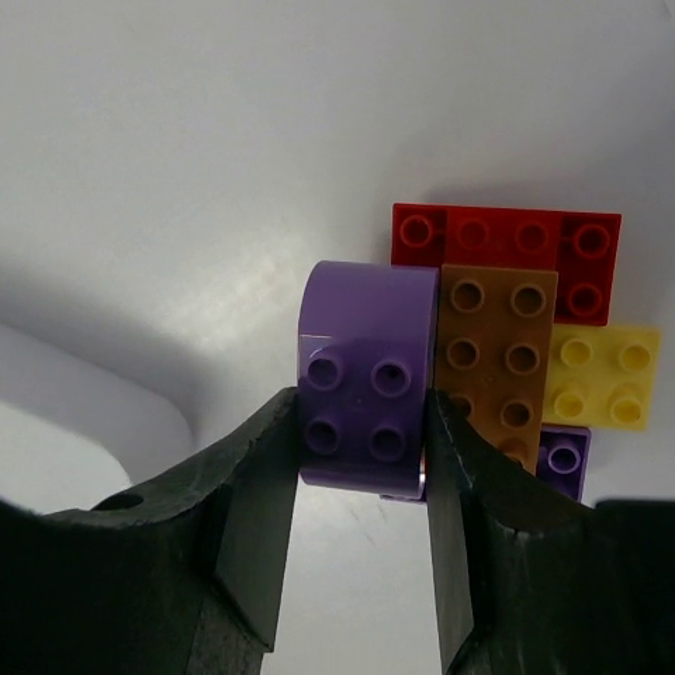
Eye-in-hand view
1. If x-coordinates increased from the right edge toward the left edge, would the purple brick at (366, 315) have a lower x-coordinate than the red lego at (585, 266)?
no
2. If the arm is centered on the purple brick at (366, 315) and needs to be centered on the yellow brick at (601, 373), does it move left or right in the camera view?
right
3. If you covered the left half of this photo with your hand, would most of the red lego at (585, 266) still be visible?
yes
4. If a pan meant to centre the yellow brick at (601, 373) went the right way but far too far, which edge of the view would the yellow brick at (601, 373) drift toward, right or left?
left
